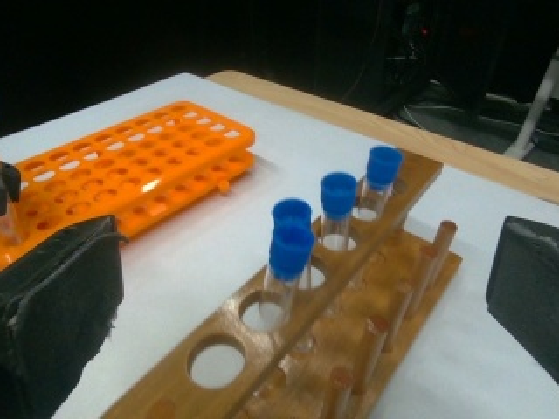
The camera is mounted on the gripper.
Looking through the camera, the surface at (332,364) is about 22.1 centimeters away.
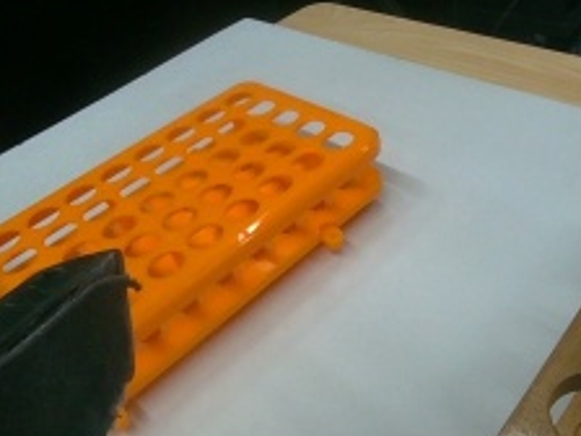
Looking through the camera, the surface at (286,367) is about 26.2 centimeters away.
